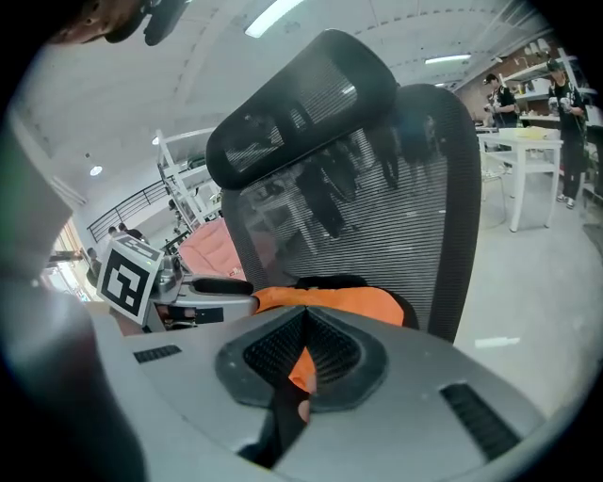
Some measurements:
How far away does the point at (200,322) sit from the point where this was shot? Roughly 122mm from the viewpoint.
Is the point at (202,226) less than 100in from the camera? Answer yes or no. Yes.
